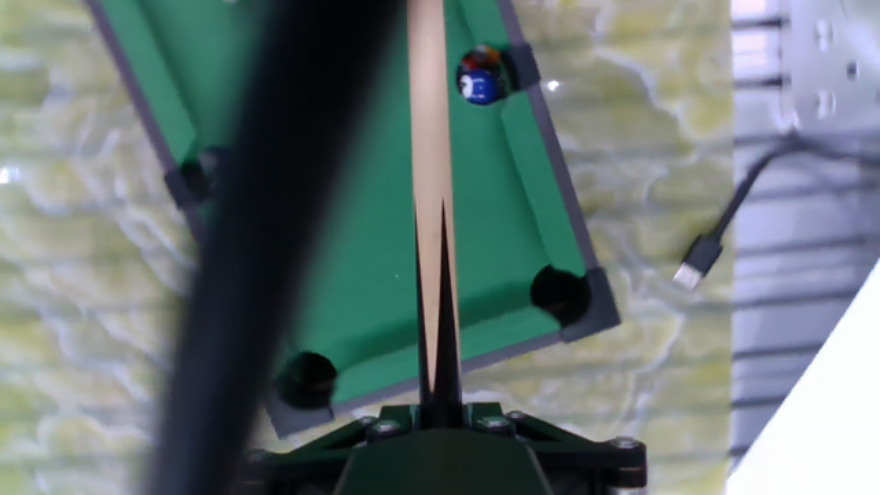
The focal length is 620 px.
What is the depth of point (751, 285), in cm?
47.9
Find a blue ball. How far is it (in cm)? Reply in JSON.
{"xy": [477, 83], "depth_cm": 39.4}
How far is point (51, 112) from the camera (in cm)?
43.9
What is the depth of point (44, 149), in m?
0.443
